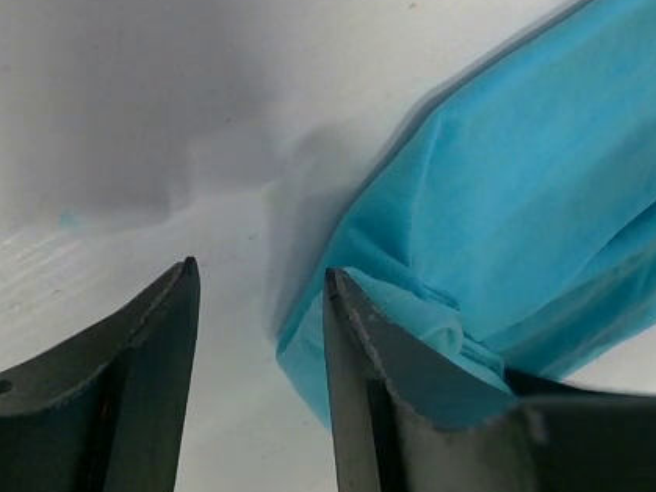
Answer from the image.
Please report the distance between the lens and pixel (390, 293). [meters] 0.200 m
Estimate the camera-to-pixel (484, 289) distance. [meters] 0.240 m
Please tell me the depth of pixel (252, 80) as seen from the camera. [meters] 0.150 m
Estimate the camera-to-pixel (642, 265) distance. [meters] 0.289 m
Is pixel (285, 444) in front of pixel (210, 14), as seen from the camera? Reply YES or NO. NO
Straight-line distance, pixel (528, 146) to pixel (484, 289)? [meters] 0.060 m
